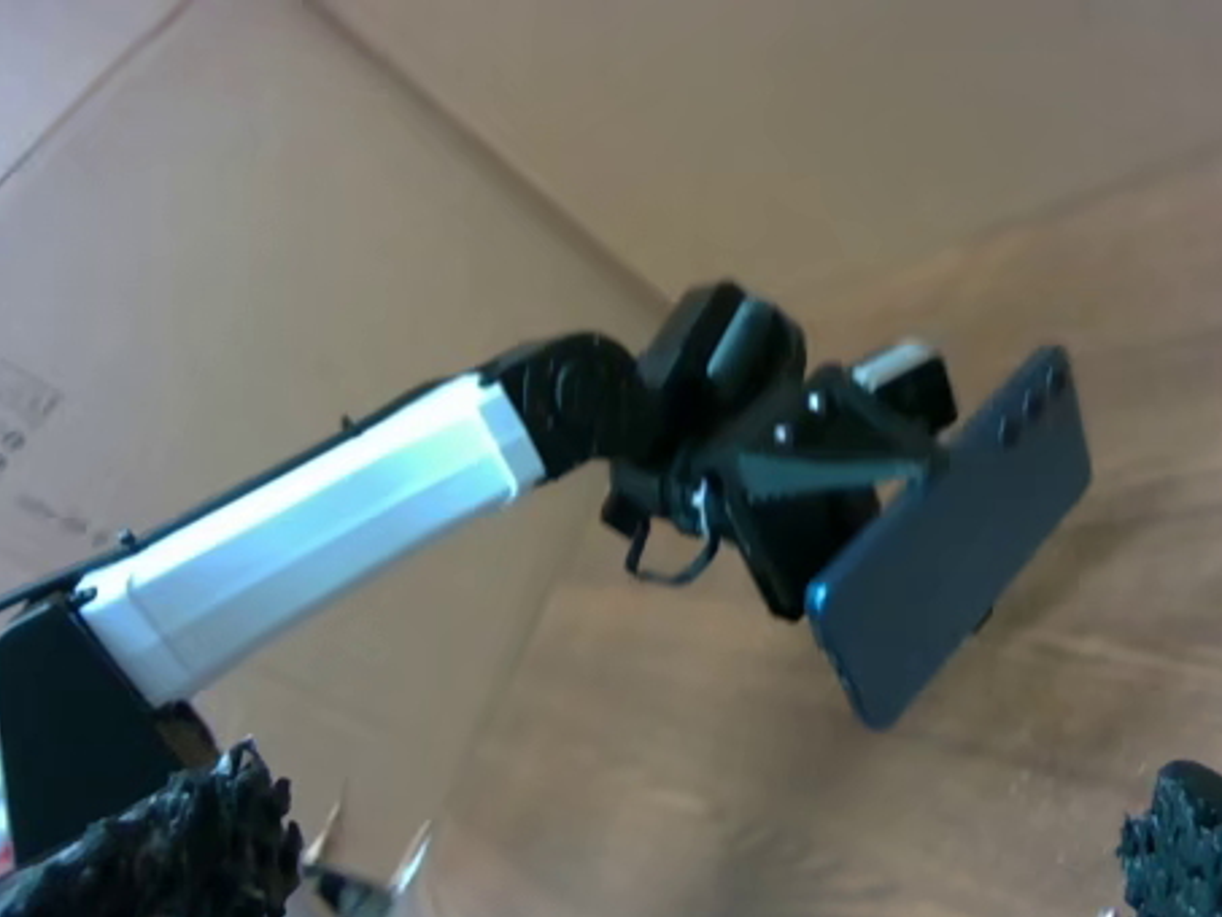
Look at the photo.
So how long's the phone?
142 millimeters
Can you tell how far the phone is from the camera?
329 millimeters
